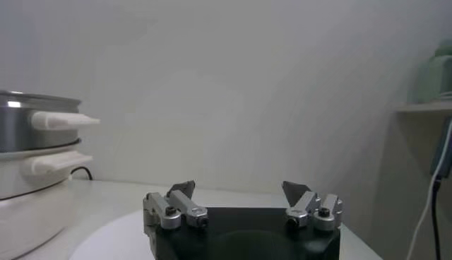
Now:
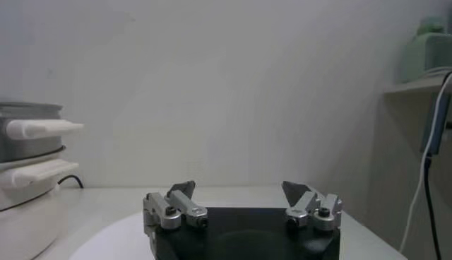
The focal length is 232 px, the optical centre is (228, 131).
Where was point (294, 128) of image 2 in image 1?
[303, 139]
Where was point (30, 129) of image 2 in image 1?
[52, 121]
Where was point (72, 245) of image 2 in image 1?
[79, 234]
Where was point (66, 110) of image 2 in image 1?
[83, 104]
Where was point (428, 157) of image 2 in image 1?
[437, 180]
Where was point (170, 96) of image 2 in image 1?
[183, 98]
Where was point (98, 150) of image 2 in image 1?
[109, 145]
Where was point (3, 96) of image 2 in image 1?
[26, 86]
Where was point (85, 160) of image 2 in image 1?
[96, 153]
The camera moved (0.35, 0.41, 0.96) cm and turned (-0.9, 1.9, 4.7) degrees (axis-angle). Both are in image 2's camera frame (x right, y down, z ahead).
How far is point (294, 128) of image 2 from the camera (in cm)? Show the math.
Match in image 1: (303, 139)
Lens distortion: small
Corrected for the turn = (303, 139) rotated by (0.9, -1.9, -4.7) degrees = (295, 130)
Parallax in y = 130 - 128 = 2 px, too small to triangulate
Depth ≈ 66.8 cm
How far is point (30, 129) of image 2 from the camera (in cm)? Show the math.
Match in image 1: (52, 121)
Lens distortion: small
Corrected for the turn = (52, 121) rotated by (0.9, -1.9, -4.7) degrees = (39, 132)
Parallax in x = 39 - 30 = 9 px, too small to triangulate
Depth ≈ 27.2 cm
